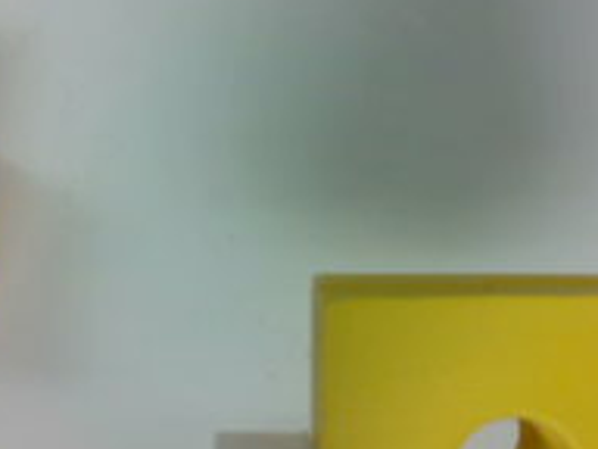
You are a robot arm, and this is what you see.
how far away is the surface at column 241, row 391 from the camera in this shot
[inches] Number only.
8.4
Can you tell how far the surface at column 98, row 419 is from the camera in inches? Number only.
8.3
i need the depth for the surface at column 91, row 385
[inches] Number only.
8.3
